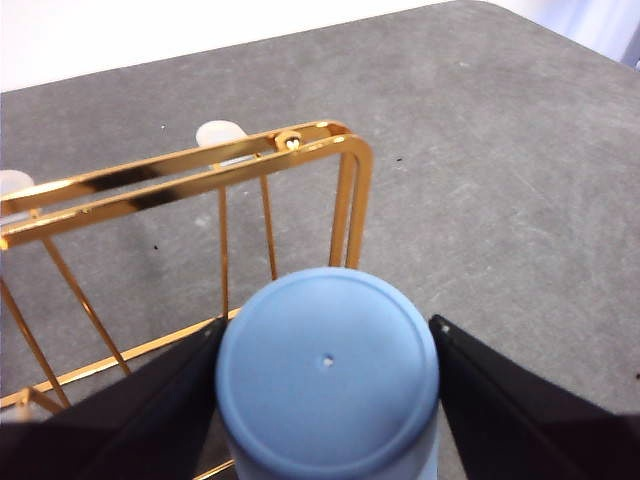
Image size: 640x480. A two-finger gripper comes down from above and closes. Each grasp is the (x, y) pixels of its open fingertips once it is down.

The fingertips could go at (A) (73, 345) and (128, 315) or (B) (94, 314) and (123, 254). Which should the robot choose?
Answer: A

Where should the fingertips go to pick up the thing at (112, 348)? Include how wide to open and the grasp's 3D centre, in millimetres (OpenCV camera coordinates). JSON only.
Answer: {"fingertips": [[64, 322], [111, 298]], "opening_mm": 27, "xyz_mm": [-139, 41, 266]}

